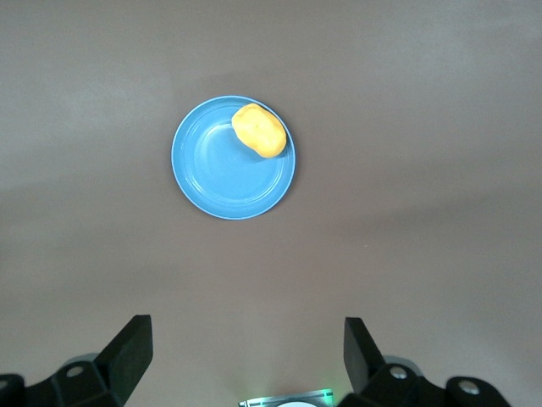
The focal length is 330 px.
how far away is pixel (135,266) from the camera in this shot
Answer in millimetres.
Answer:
600
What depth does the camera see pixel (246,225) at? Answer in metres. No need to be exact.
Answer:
0.58
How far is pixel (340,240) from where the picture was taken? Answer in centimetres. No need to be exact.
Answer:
58
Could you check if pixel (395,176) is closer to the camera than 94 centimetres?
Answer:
Yes
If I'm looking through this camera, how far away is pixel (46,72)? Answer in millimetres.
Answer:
519
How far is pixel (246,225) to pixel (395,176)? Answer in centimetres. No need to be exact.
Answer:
27
